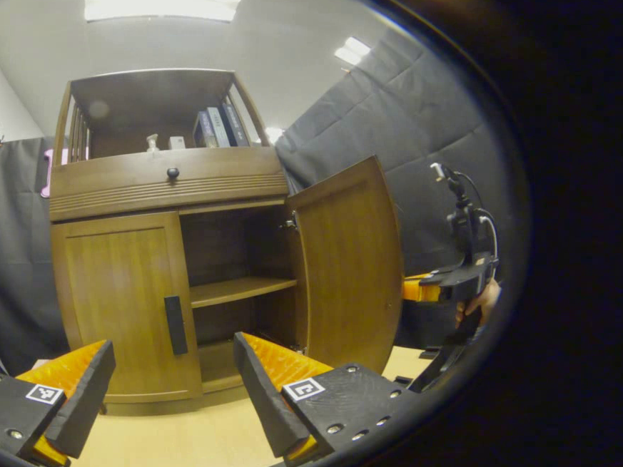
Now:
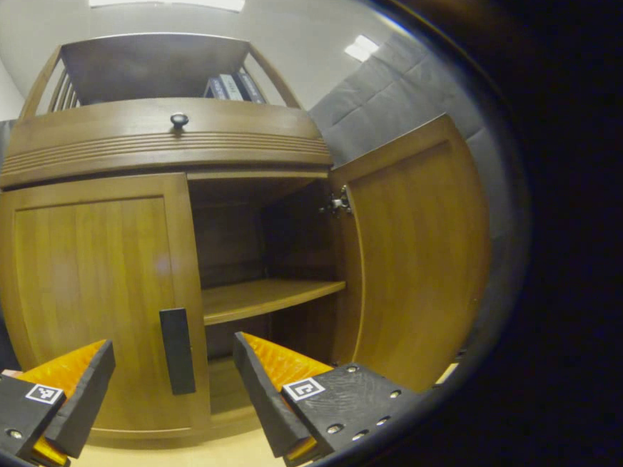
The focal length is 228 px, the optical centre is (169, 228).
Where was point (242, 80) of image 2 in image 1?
[226, 111]
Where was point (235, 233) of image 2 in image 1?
[223, 241]
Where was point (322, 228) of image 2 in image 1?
[283, 239]
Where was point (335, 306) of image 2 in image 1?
[293, 297]
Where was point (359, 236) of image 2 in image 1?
[304, 248]
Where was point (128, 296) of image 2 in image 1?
[144, 290]
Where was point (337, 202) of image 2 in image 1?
[289, 222]
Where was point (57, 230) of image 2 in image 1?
[97, 251]
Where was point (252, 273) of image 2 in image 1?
[238, 273]
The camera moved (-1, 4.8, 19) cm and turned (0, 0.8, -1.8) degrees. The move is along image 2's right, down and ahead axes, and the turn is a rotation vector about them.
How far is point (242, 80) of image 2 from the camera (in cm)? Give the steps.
Match in image 1: (226, 111)
Lens distortion: too large to triangulate
Depth ≈ 57.5 cm
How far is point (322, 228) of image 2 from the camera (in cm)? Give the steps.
Match in image 1: (283, 239)
Lens distortion: too large to triangulate
Depth ≈ 41.0 cm
